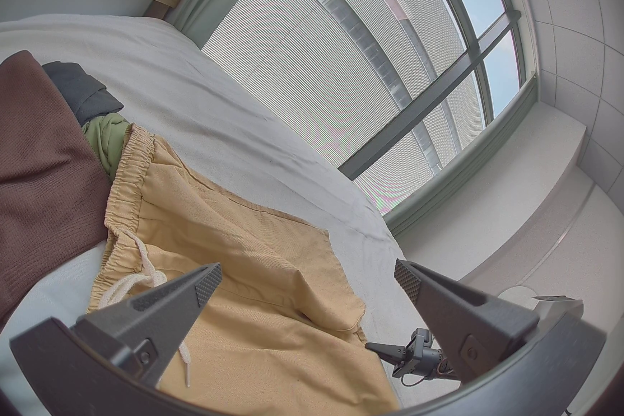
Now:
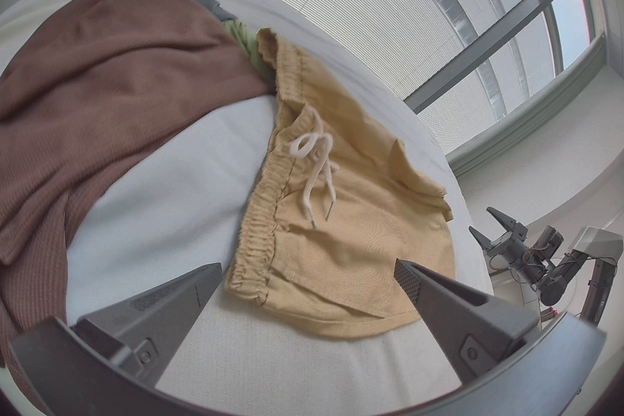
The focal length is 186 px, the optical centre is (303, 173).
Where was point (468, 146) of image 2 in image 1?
[406, 204]
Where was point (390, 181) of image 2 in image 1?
[292, 308]
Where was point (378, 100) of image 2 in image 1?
[304, 179]
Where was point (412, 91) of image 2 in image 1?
[349, 157]
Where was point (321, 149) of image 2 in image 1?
hidden
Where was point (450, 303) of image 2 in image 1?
on the gripper
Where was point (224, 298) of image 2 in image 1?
out of view
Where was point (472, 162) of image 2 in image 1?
[411, 218]
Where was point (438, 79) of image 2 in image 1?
[374, 144]
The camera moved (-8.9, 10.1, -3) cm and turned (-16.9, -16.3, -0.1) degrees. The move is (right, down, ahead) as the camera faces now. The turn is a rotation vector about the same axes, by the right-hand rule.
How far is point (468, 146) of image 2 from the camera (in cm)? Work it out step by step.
Same point in image 1: (406, 204)
Lens distortion: too large to triangulate
Depth ≈ 139.8 cm
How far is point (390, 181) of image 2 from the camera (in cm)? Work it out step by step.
Same point in image 1: (292, 308)
Lens distortion: too large to triangulate
Depth ≈ 29.1 cm
